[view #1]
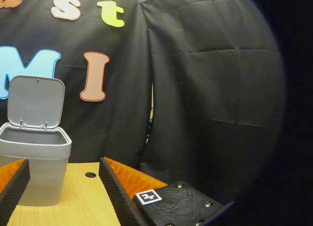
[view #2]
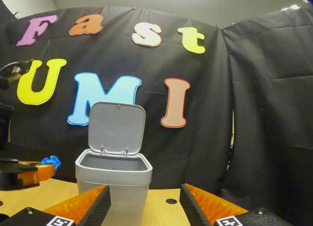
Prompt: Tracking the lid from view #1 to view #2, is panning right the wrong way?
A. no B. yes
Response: A. no

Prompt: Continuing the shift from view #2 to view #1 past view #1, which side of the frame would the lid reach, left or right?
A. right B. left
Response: B. left

